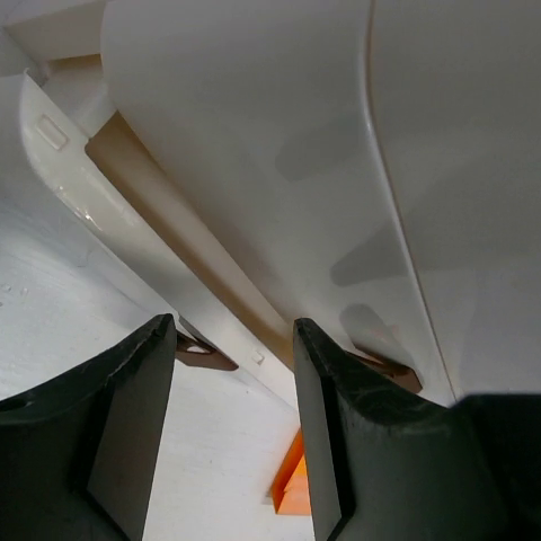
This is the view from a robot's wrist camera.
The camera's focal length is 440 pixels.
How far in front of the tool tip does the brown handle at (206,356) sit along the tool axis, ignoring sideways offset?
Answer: Measured along the approach axis, the fingertips are short of the brown handle at (206,356) by 0.016m.
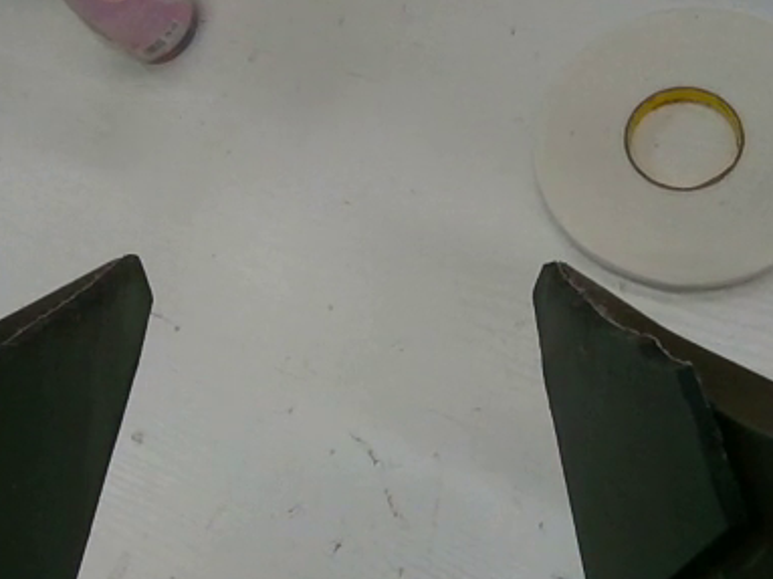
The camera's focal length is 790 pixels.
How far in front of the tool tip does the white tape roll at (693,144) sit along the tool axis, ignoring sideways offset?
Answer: Measured along the approach axis, the fingertips are short of the white tape roll at (693,144) by 0.119m.
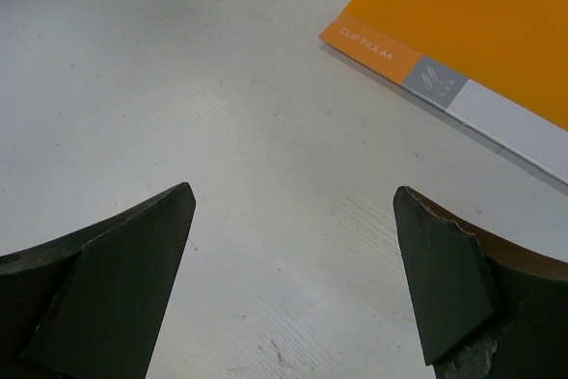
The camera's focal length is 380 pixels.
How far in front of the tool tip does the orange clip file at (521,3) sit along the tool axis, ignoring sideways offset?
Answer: Measured along the approach axis, the fingertips are short of the orange clip file at (521,3) by 0.220m.
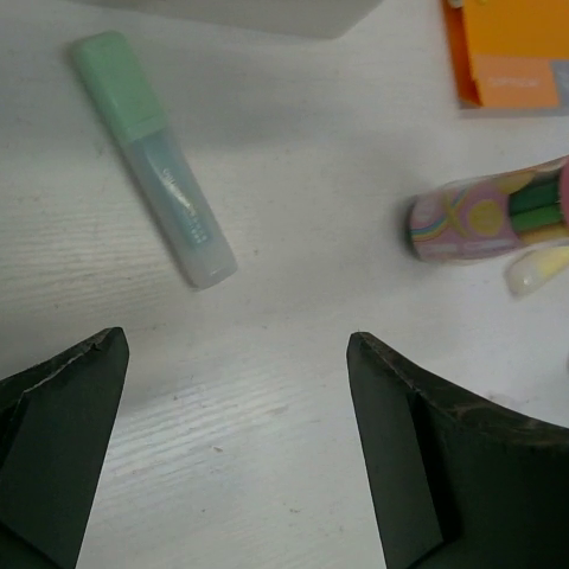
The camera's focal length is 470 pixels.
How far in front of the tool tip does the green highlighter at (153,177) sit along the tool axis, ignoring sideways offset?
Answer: Measured along the approach axis, the fingertips are short of the green highlighter at (153,177) by 0.089m.
